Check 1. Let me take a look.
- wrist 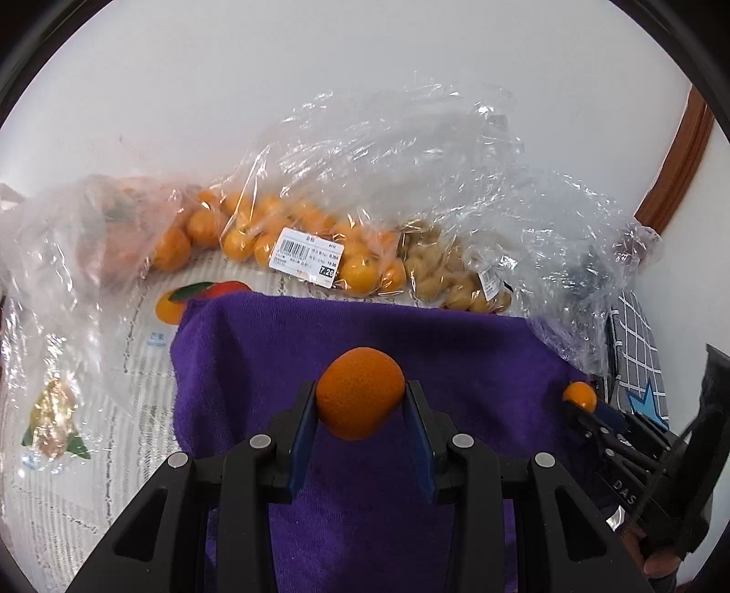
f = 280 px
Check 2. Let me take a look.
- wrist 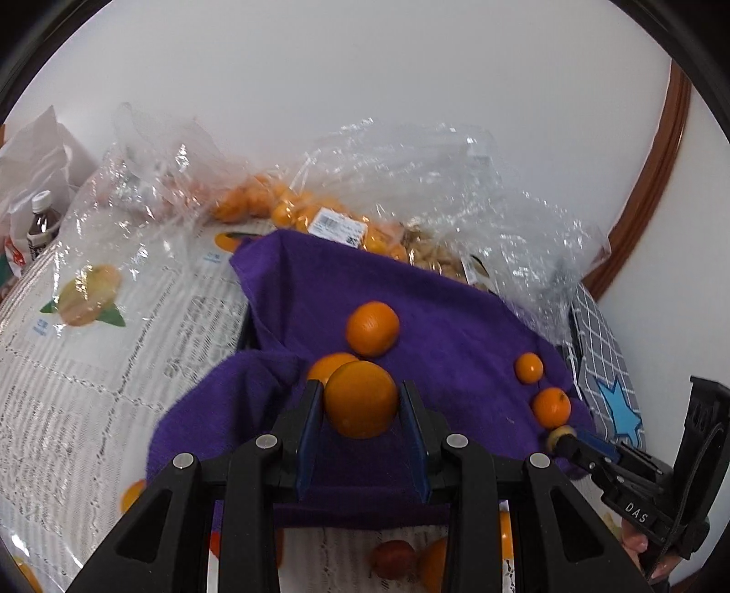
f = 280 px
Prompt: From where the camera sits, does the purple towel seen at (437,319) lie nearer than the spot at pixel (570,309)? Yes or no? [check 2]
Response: yes

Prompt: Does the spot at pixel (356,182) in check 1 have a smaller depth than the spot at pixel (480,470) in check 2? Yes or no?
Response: no

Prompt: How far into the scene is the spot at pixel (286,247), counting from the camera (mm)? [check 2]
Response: 230

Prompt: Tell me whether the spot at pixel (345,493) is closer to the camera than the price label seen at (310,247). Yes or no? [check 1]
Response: yes

